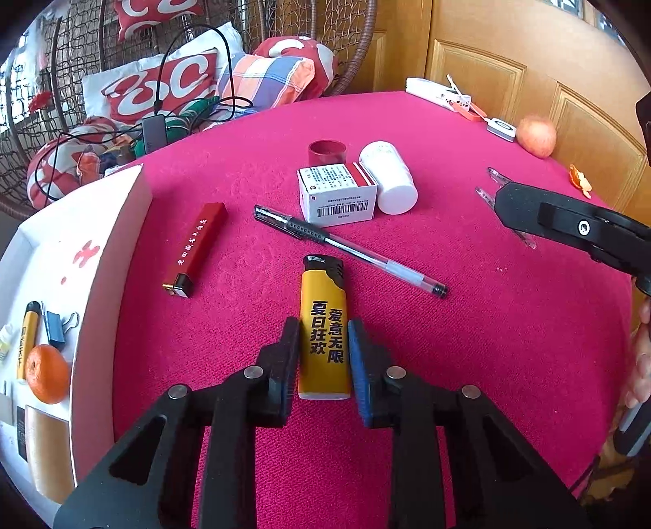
<question>depth from camera for the medicine box
Options: 0.158 m | 0.271 m | 0.465 m</question>
<answer>0.158 m</answer>
<question>Jaw opening for the yellow lighter located at (324, 326)?</question>
<answer>0.021 m</answer>
<question>Is the red tablecloth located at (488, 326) nearer to the camera than the white bottle, or the other way round?
Options: the red tablecloth | the white bottle</question>
<answer>the red tablecloth</answer>
<question>Tell me how far into the scene the black pen sits, measured from the camera.
Options: 0.159 m | 0.232 m</question>
<answer>0.159 m</answer>
<question>closer to camera: the red lighter located at (195, 248) or the red cup?
Options: the red cup | the red lighter</question>
<answer>the red lighter</answer>
